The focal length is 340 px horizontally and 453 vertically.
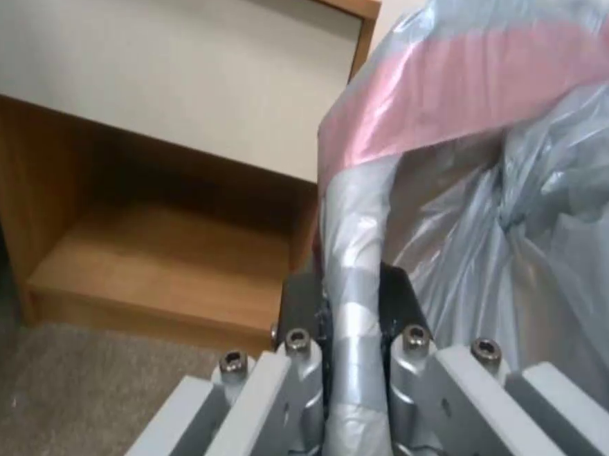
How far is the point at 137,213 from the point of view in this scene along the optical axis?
2.091 ft

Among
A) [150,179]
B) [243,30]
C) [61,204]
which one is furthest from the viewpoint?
[150,179]

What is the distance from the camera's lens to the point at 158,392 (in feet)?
1.662

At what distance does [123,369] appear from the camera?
51.5cm

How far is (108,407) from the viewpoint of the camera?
0.476 m

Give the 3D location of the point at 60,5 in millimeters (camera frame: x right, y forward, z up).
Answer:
(-238, 337, 164)

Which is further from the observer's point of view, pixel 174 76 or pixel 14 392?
pixel 14 392

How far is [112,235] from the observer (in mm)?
586

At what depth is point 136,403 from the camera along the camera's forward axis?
19.35 inches

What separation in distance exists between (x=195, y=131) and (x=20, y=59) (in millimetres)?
179

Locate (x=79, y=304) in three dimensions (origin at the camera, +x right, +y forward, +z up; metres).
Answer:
(-0.339, 0.513, -0.087)

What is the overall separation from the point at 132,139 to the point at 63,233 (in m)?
0.216

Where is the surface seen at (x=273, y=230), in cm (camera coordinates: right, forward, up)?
(-6.4, 70.8, -0.5)

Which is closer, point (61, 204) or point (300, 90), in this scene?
point (300, 90)

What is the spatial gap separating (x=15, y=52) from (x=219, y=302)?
0.343 m

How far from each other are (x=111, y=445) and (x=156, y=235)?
0.867 feet

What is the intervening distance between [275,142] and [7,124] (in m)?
0.324

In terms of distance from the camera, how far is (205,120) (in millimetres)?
389

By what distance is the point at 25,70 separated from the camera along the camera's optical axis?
1.188 feet

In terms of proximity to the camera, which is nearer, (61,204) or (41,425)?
(41,425)

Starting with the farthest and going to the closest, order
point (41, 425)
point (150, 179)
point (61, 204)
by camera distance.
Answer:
point (150, 179)
point (61, 204)
point (41, 425)

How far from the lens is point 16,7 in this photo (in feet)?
1.110

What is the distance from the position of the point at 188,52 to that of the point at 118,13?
69 millimetres
